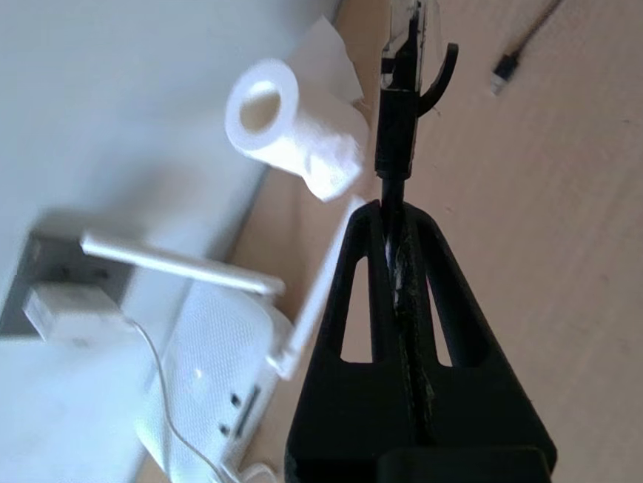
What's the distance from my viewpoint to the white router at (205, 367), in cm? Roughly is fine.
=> 45 cm
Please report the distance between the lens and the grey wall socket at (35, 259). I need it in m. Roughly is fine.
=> 0.37 m
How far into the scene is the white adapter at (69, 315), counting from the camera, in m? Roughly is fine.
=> 0.37 m
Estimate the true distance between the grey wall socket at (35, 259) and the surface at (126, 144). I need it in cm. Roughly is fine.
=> 11 cm
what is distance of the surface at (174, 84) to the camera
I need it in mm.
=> 387 mm
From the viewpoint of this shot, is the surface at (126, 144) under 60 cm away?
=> Yes
